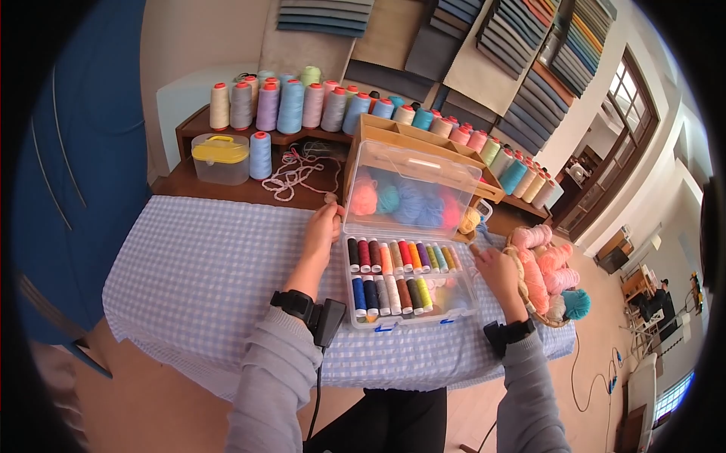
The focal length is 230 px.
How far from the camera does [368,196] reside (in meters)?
0.43

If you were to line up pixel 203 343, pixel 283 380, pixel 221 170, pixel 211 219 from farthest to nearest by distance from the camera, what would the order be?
pixel 221 170 > pixel 211 219 > pixel 203 343 > pixel 283 380

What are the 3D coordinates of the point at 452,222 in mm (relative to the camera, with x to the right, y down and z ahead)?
(189, -25, 474)

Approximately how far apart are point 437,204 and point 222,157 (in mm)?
467

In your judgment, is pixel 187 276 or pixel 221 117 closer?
pixel 187 276

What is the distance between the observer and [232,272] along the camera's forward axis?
33.5 cm

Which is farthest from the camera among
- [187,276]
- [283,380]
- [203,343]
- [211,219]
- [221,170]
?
[221,170]

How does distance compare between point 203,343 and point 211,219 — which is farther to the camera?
point 211,219

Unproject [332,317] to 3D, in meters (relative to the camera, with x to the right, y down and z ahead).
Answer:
(-0.043, 0.114, 0.303)

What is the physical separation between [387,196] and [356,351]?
0.960 feet

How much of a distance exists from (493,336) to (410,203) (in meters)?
0.31

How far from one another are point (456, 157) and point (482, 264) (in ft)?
0.78

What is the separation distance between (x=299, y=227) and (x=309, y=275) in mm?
138

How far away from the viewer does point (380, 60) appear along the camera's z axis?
452 mm

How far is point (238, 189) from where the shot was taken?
44.5cm

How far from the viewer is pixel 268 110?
1.379 feet

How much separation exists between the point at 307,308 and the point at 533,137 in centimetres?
82.7

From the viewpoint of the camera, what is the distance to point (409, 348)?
1.107ft

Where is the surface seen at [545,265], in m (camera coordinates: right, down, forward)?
(0.436, 0.076, 0.431)

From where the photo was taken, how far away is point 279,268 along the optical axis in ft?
1.20

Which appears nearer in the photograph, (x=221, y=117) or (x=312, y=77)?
(x=221, y=117)

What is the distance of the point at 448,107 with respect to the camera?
569 millimetres

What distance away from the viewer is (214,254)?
1.122 feet
